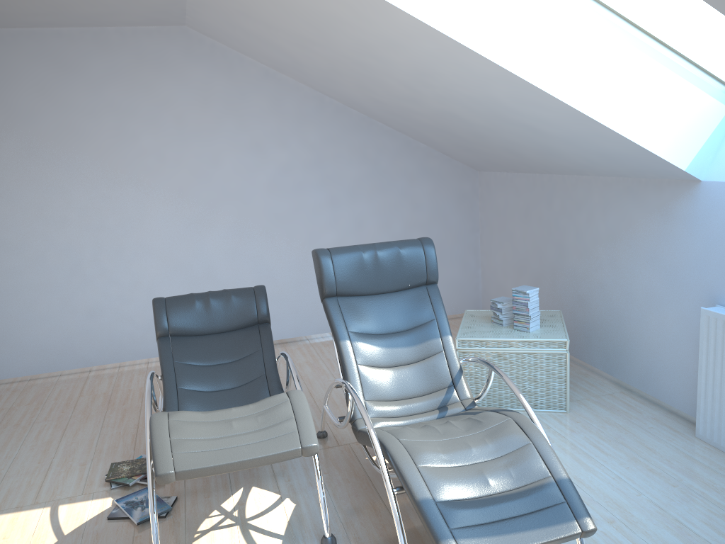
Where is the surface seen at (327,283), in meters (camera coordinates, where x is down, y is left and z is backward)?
(0.07, 0.20, -3.60)

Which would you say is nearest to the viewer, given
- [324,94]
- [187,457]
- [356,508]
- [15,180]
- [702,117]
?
[187,457]

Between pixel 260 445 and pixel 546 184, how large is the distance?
11.8ft

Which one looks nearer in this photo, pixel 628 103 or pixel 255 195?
pixel 628 103

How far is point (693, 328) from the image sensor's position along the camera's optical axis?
3.83m

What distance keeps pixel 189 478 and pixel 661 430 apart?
291 cm

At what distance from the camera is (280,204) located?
5882 mm

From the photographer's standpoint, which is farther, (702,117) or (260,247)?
(260,247)

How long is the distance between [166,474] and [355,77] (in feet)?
10.8

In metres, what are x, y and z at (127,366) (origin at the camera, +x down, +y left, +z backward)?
(0.86, 2.15, -5.73)

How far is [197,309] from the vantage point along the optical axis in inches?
159

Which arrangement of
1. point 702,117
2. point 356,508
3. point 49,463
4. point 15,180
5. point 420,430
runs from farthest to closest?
point 15,180, point 49,463, point 702,117, point 356,508, point 420,430

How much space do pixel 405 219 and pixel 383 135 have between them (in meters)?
0.84

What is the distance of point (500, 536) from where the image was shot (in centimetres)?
235

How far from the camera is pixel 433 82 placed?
3956 millimetres

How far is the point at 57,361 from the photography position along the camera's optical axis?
18.3 feet

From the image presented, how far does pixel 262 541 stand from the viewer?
3013 mm

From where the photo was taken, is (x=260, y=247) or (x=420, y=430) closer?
(x=420, y=430)

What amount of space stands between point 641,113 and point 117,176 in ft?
13.7

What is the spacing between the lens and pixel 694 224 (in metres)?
3.73

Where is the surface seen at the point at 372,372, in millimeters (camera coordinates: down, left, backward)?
(556, -57, -3461)

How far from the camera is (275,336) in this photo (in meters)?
6.09

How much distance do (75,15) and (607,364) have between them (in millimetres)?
4801
